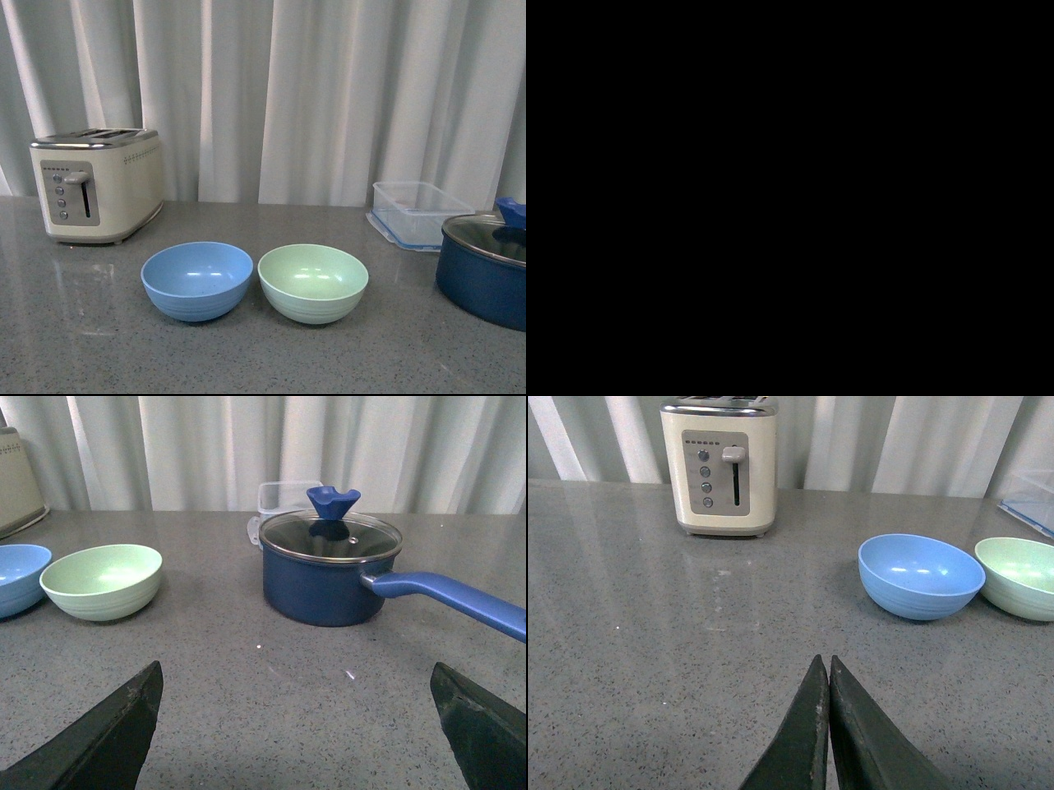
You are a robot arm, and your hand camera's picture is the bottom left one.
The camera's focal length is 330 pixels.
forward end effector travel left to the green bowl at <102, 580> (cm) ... 31.7
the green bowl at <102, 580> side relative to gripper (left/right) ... left
